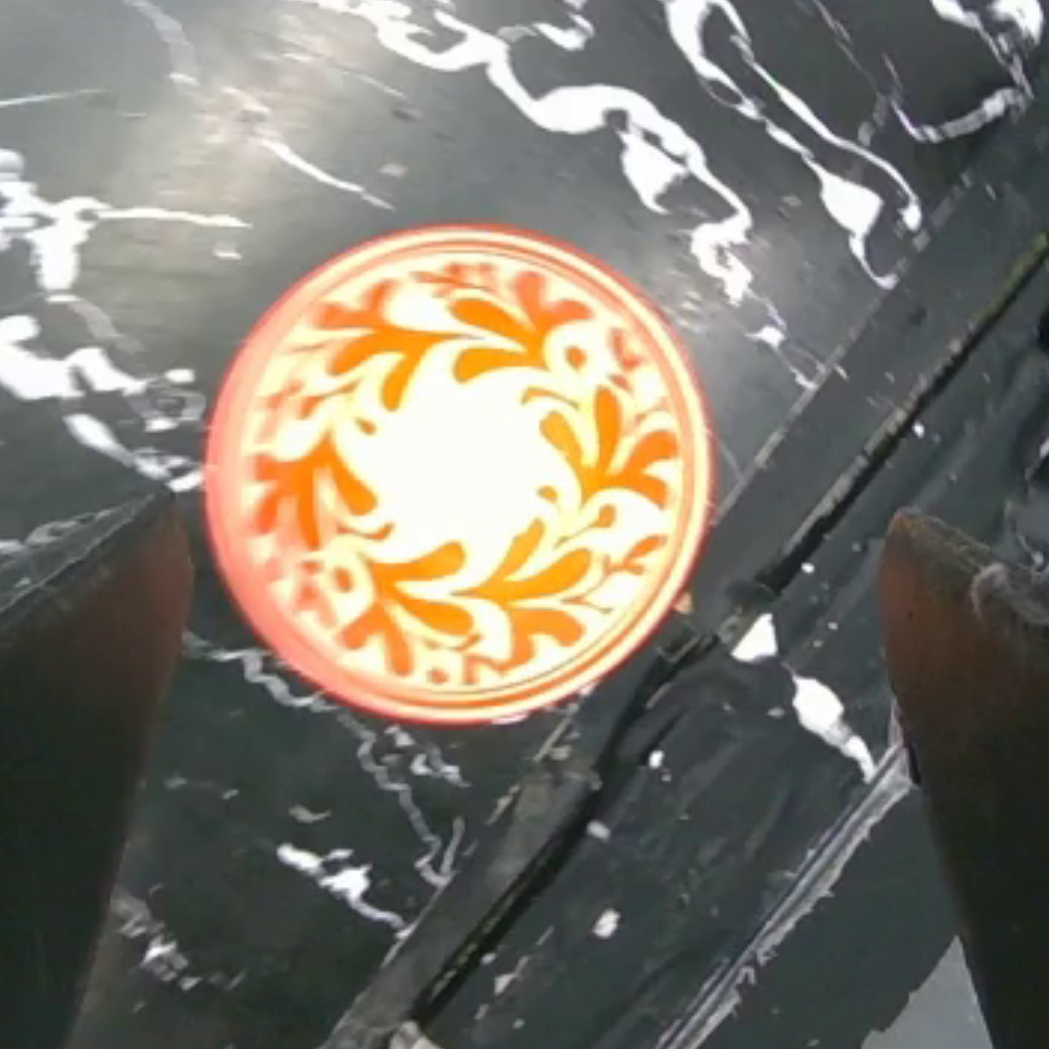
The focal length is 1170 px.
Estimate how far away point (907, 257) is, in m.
0.348
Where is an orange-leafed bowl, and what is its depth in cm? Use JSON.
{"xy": [460, 475], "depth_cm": 30.9}
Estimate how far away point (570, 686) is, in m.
0.273
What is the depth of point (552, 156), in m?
0.326
